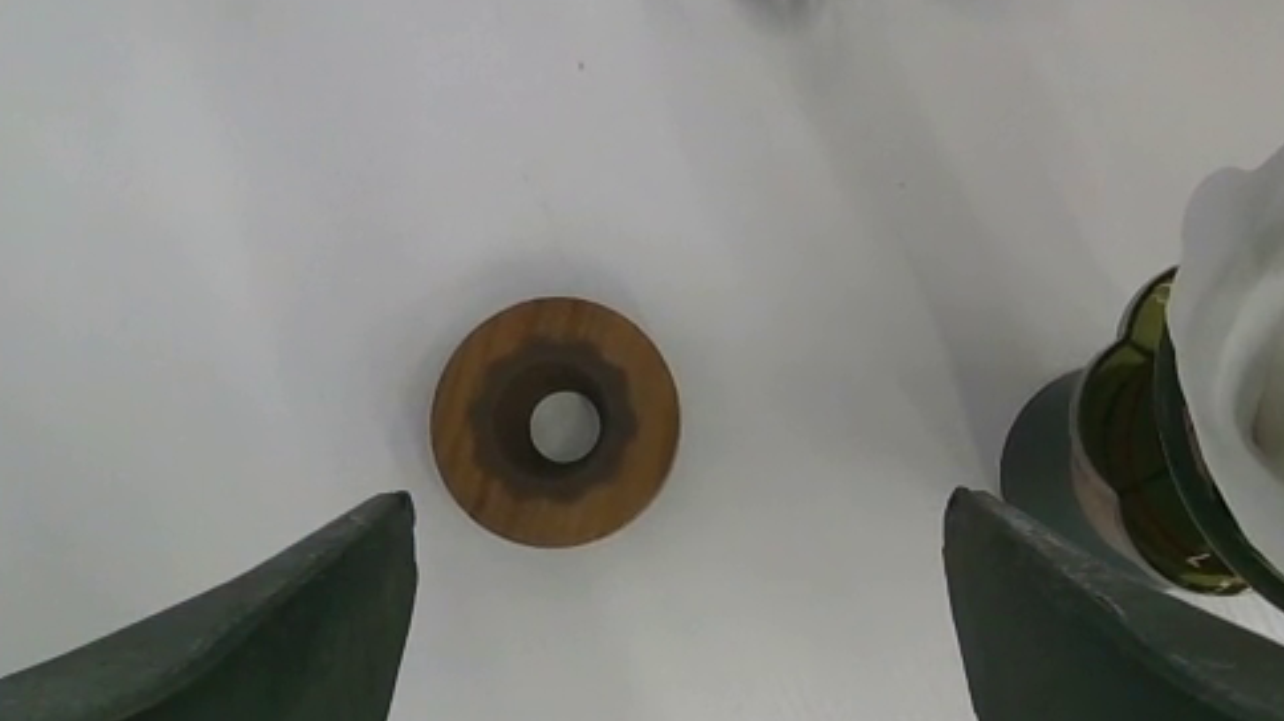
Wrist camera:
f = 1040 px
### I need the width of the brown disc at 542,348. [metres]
0.097

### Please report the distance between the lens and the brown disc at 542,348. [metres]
0.414

